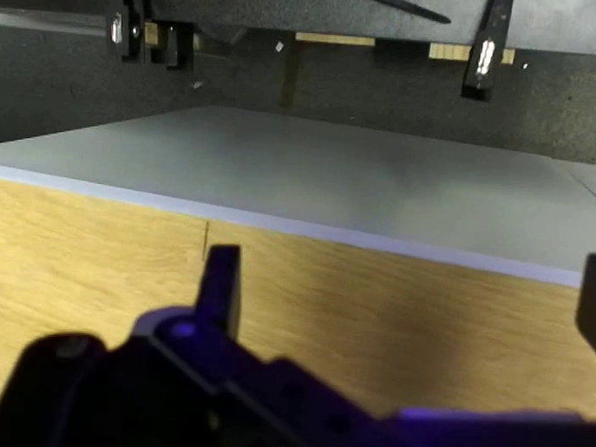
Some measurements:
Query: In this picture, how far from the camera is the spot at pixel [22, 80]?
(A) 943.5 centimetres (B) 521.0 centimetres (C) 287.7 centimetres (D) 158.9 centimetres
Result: (D)
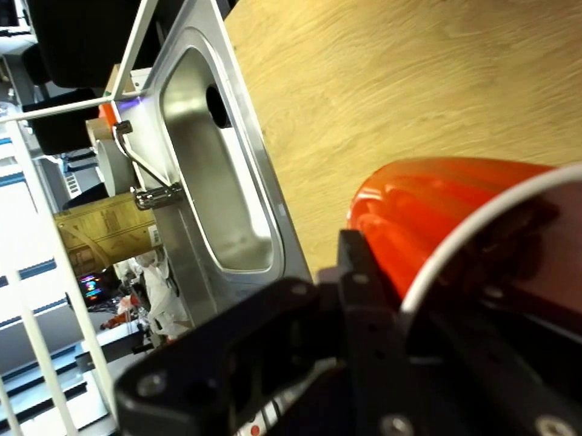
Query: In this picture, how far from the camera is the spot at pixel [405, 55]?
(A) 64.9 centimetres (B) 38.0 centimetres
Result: (B)
